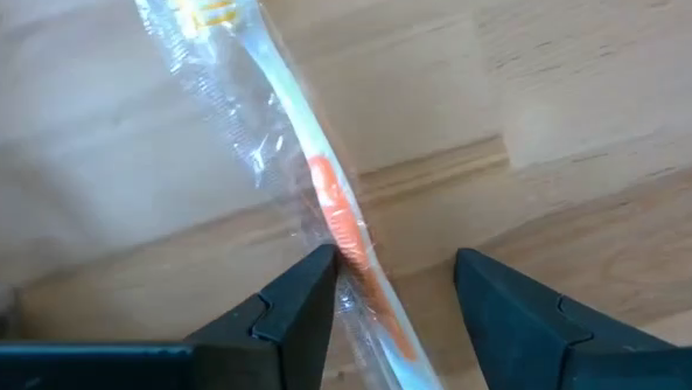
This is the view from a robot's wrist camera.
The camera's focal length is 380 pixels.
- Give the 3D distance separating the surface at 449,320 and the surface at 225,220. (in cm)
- Around 6.1 centimetres.
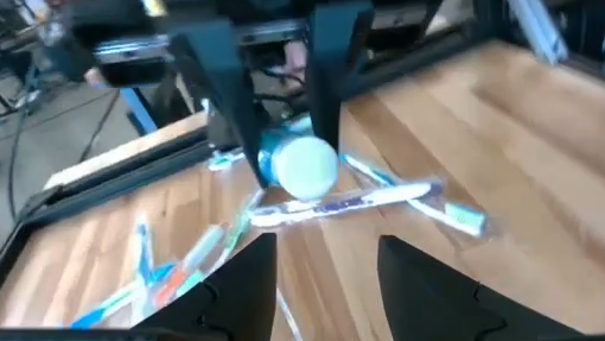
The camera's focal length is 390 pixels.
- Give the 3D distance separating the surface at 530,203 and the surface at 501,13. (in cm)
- Around 32.5 centimetres.
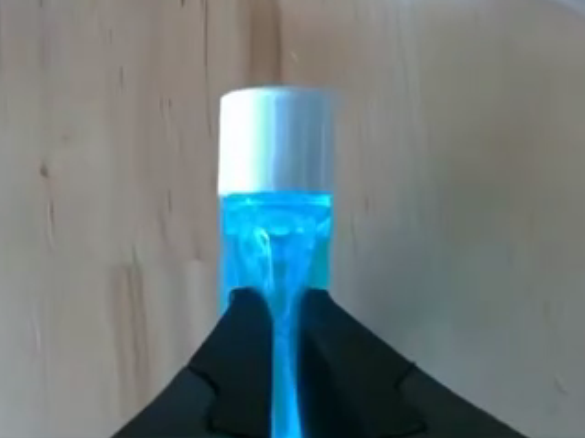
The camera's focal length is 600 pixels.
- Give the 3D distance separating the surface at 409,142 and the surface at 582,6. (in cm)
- Around 5.2 centimetres.
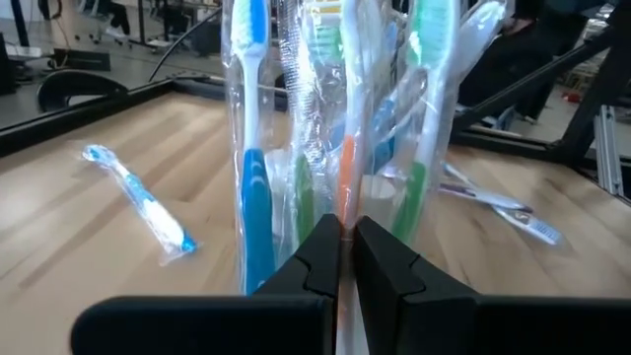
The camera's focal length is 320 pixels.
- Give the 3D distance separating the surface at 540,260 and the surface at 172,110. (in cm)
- Around 49.5 centimetres.
